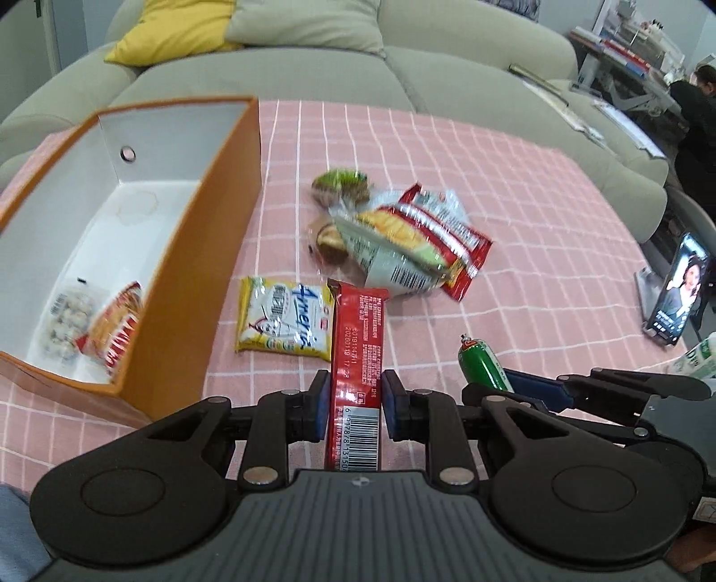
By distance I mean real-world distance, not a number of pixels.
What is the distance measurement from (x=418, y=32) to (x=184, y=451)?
1.31 metres

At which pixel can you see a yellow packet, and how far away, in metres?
[287,320], 0.260 metres

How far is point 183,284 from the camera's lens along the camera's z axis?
0.18 meters

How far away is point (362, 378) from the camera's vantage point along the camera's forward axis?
0.14 metres

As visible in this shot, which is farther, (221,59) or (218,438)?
(221,59)

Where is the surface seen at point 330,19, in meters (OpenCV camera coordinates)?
(-0.080, -0.763, 0.672)

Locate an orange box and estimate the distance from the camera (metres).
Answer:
(188, 269), 0.189 metres

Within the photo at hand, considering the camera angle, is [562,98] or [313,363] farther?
[562,98]

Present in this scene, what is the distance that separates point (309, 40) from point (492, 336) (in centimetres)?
86.7

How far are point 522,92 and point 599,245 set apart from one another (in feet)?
2.21

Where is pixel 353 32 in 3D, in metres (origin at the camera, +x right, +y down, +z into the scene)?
(-0.017, -0.738, 0.706)

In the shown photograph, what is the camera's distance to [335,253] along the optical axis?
1.026ft

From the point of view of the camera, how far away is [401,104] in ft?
1.95

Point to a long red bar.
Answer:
[358, 354]

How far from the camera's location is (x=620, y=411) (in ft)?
0.47

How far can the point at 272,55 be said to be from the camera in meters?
0.65

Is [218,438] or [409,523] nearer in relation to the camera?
[409,523]

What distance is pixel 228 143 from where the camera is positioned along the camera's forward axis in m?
0.23

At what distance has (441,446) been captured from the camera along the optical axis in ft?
0.23

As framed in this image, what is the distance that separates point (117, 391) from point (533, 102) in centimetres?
107.9
